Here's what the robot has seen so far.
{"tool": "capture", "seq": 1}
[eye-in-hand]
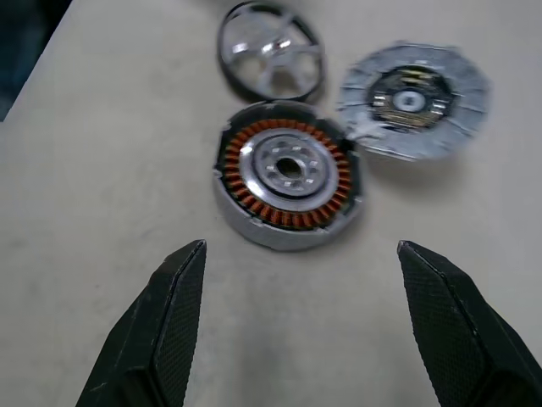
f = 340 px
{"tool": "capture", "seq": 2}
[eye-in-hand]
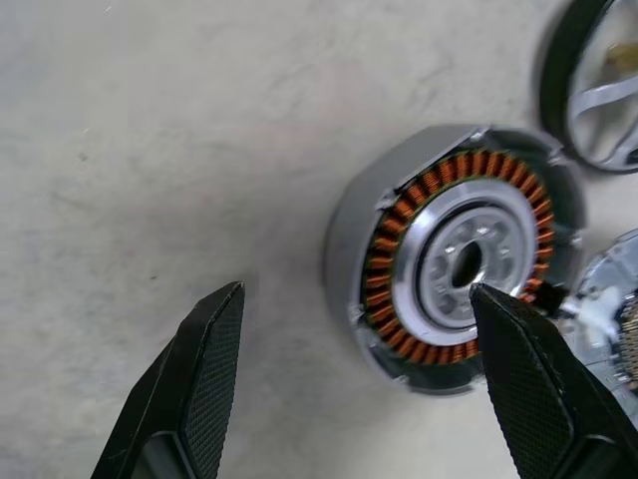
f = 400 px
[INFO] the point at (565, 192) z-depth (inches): 4.9
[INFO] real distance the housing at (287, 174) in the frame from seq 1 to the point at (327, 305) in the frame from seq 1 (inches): 2.5
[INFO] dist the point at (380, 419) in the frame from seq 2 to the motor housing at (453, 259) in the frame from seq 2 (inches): 2.8
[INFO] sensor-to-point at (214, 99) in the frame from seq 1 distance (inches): 7.5
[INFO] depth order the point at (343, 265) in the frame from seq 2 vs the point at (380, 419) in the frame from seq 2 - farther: point at (380, 419) in the frame from seq 2
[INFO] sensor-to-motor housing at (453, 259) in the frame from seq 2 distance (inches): 4.6
